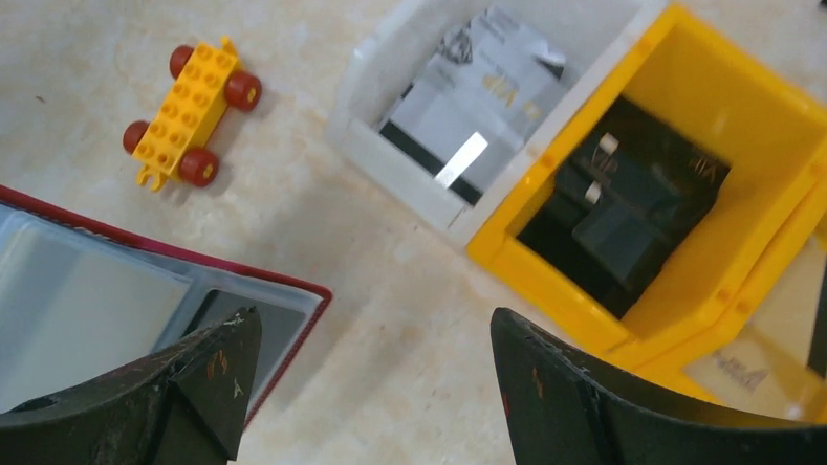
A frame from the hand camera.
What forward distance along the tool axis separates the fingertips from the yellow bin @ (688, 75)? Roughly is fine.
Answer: Approx. 18 centimeters
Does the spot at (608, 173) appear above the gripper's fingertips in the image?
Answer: Yep
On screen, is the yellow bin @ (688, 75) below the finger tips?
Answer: Nope
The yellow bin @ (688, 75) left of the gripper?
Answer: Nope
